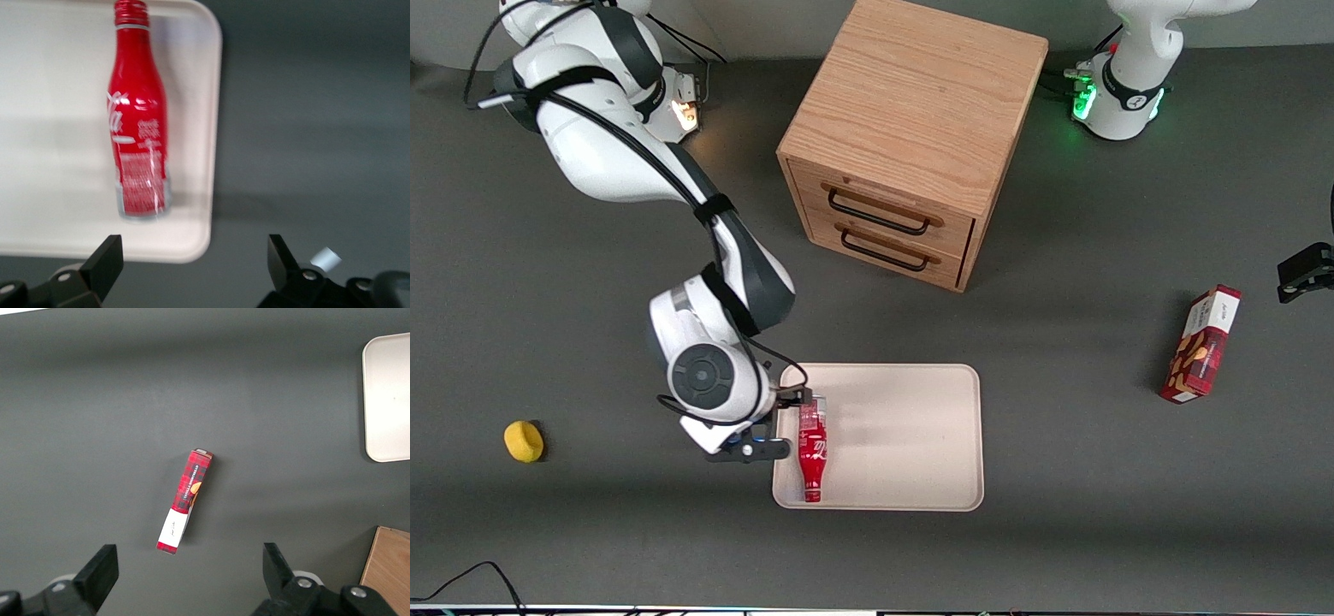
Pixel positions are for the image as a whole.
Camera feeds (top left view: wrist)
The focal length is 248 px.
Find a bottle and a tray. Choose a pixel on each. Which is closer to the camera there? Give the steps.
Bottle: at (137, 122), depth ≈ 20.6 cm
Tray: at (57, 77), depth ≈ 24.5 cm
Compare the depths: 20.6 < 24.5
Closer: bottle
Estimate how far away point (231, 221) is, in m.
0.284
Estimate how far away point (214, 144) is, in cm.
26.3
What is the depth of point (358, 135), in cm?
26.2
